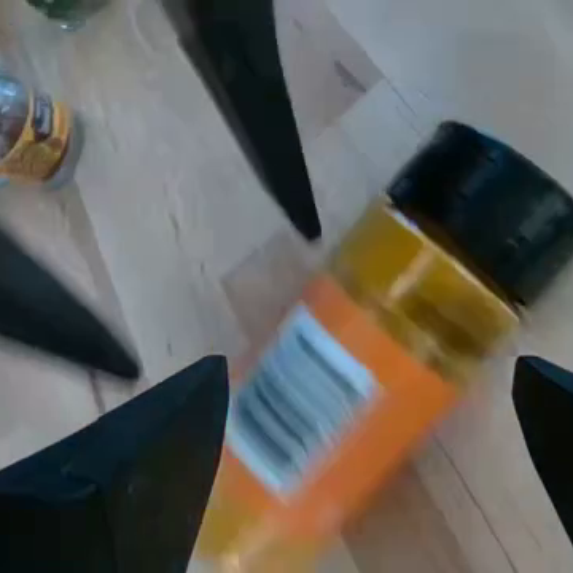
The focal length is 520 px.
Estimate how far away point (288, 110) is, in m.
0.102
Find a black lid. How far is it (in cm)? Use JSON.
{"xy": [468, 185], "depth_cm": 11.2}
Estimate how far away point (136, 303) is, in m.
0.200
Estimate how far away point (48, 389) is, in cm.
21.3
